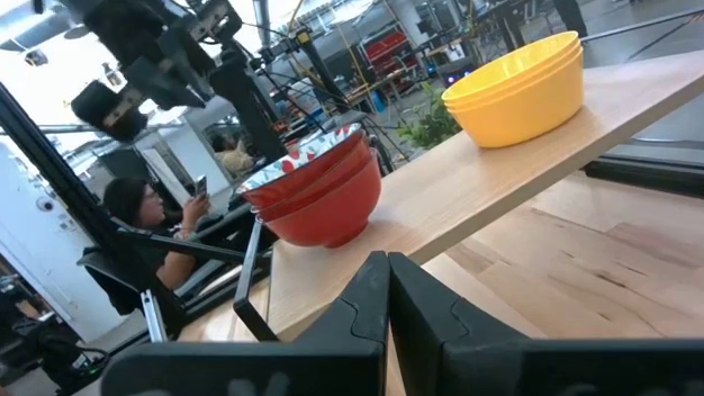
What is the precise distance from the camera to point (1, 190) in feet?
10.103

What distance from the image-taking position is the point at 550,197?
49.1 cm

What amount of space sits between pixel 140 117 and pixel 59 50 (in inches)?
143.95

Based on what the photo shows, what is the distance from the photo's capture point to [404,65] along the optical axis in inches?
147.34

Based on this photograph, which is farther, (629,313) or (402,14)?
(402,14)

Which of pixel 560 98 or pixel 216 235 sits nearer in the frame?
pixel 560 98

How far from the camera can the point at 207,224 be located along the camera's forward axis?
126.2 cm

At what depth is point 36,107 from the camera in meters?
3.069

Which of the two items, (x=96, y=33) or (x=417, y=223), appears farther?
(x=96, y=33)

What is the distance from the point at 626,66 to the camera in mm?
345

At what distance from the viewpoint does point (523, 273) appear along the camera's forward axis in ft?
1.282

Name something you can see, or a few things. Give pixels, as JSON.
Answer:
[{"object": "person", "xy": [147, 210]}]

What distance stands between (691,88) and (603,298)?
0.579 feet

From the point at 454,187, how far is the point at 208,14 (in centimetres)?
29.2

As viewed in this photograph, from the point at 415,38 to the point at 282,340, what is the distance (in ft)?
12.793

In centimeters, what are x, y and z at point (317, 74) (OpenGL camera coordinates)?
(-15.2, 54.6, -162.4)

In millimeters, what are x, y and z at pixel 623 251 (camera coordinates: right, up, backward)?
(261, -52, -348)

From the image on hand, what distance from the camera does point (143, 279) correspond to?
72.0cm
